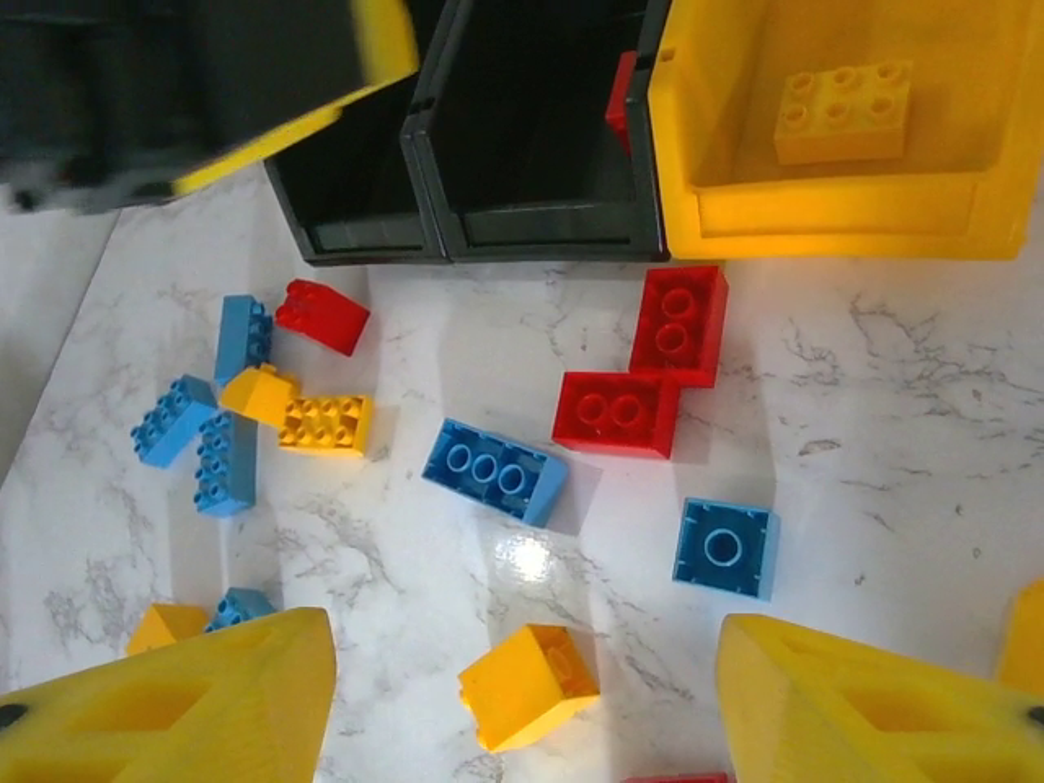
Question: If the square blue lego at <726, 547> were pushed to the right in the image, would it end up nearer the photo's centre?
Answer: no

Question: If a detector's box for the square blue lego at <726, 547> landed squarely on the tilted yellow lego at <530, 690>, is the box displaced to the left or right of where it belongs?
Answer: left

